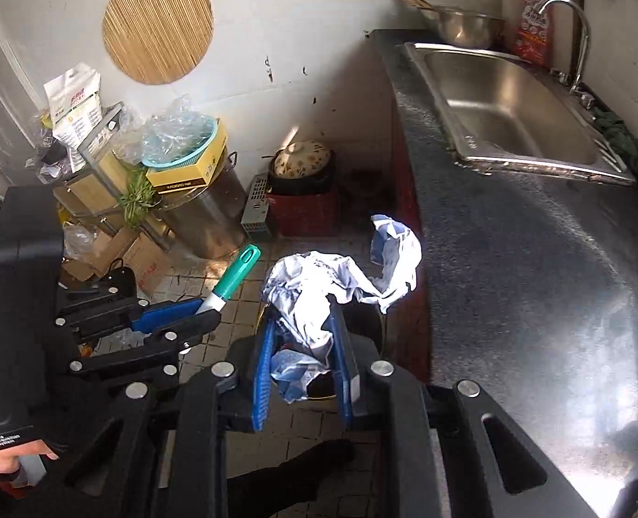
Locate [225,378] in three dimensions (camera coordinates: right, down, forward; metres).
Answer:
(-0.027, 0.035, 0.074)

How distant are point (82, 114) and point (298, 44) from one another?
0.894 m

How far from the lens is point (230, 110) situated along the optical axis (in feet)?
3.273

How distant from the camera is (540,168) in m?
0.285

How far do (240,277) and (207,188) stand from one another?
884mm

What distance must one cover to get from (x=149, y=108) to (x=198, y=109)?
24.8 centimetres

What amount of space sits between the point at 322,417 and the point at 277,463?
0.775 feet

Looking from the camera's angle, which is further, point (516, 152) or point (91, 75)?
point (91, 75)

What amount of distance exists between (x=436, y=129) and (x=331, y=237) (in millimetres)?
894

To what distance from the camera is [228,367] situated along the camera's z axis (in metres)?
0.078

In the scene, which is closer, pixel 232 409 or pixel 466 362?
pixel 232 409

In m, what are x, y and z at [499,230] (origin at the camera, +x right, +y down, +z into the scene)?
(0.194, -0.028, 0.258)

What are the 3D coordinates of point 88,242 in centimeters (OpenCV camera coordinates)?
(-115.9, -6.7, 108.0)

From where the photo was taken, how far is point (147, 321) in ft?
0.528

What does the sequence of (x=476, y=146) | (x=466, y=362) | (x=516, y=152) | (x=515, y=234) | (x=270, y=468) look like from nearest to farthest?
1. (x=466, y=362)
2. (x=515, y=234)
3. (x=476, y=146)
4. (x=516, y=152)
5. (x=270, y=468)

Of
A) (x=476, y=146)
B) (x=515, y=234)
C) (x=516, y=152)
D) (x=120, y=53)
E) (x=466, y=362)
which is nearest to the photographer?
(x=466, y=362)

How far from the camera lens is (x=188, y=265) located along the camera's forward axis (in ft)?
4.223

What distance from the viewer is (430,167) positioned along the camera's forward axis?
0.318m

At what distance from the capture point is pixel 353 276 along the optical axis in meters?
0.136

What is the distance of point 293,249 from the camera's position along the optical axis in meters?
1.242

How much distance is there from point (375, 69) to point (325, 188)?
1.577 feet

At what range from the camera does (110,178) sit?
0.907 metres
